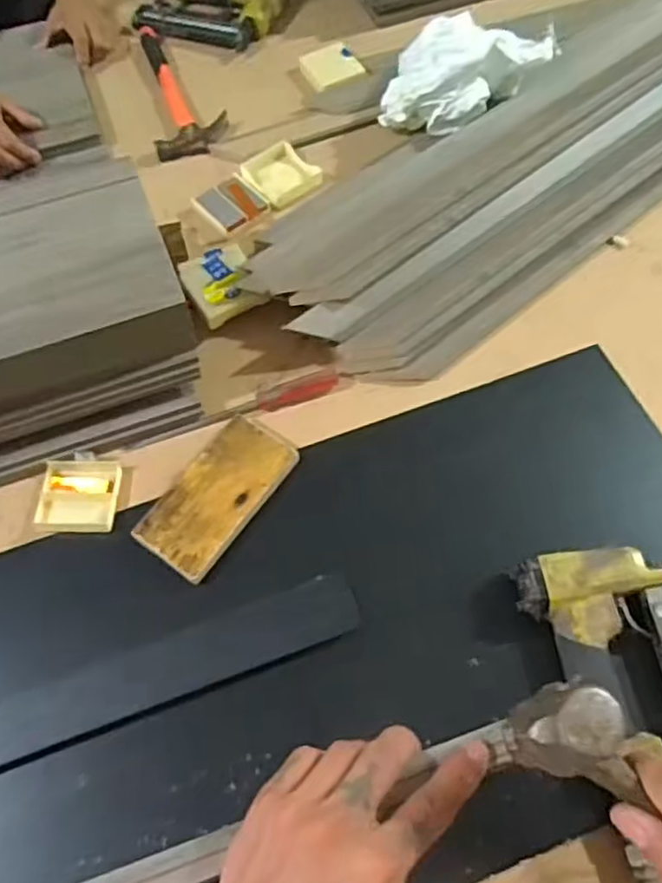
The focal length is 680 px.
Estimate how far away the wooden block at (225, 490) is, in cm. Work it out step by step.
Opposite edges: (270, 429), (162, 561)
Actual span ≈ 15.7 cm
Span in pixels = √((270 − 162)² + (561 − 429)²) = 171 px
Depth = focal length × actual span ÷ span in pixels = 680 × 15.7 ÷ 171 = 62.4 cm
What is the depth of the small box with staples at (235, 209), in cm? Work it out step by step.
Opposite edges: (207, 222), (255, 191)
Actual span ≈ 6.6 cm
Span in pixels = √((255 − 207)² + (222 − 191)²) = 57 px
Depth = focal length × actual span ÷ span in pixels = 680 × 6.6 ÷ 57 = 78.7 cm
